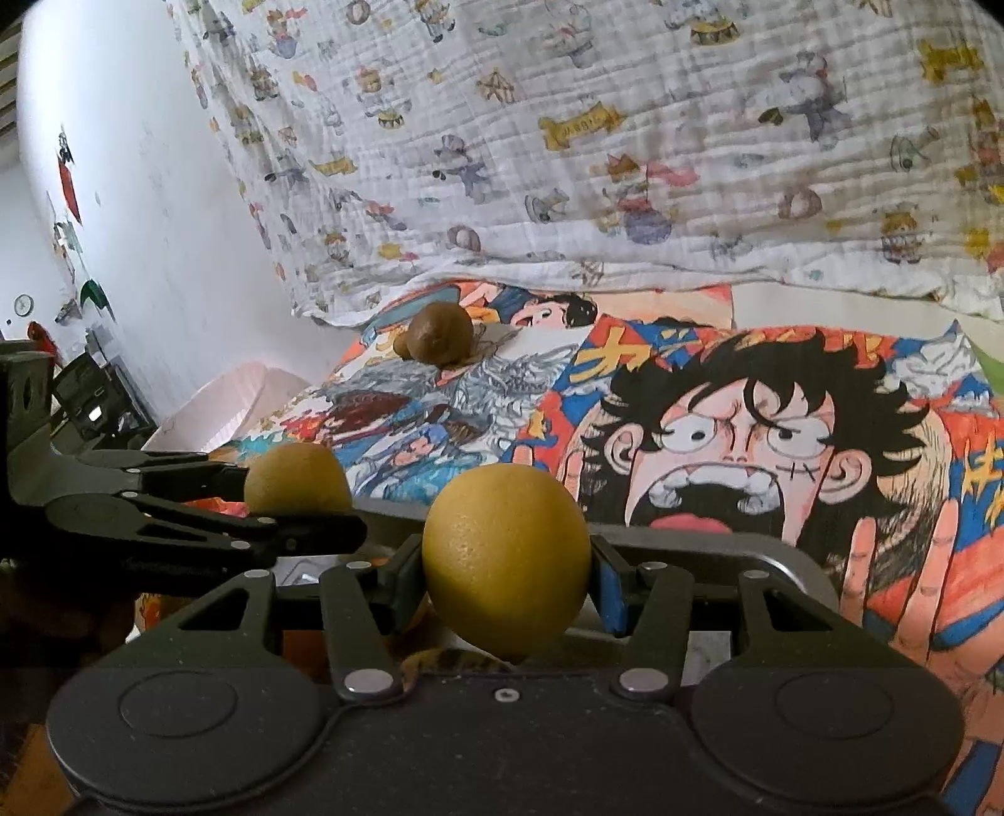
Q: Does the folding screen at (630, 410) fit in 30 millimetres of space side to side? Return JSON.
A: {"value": null}
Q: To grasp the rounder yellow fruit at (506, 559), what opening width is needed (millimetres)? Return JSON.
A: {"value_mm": 47}
